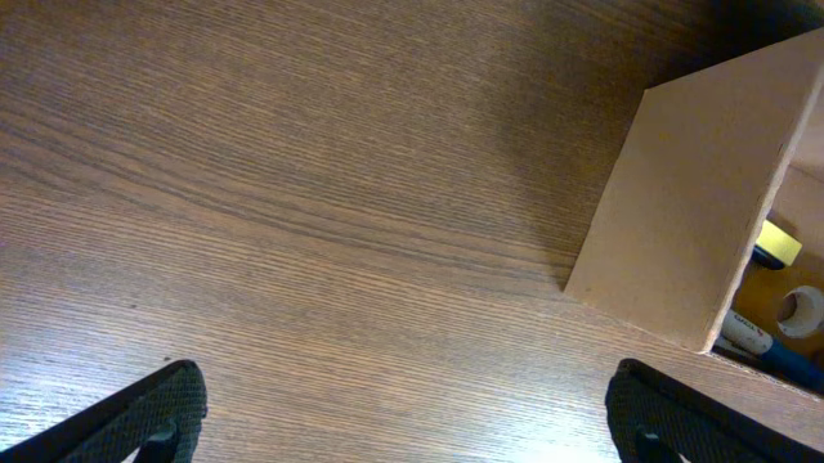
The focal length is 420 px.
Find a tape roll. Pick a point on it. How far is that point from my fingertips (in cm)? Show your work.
Where the fingertips would meet: at (409, 380), depth: about 9.5 cm
Tape roll: at (800, 327), depth: about 26.8 cm
Forward = object depth - fingertip depth = 26.8 - 9.5 = 17.3 cm
Right of the fingertips: about 25.2 cm
Down from the fingertips: about 2.8 cm
Total distance = sqrt(forward^2 + right^2 + down^2) = sqrt(17.3^2 + 25.2^2 + 2.8^2) = 30.7 cm
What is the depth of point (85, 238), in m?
0.21
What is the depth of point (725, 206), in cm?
16.8
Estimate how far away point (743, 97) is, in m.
0.18
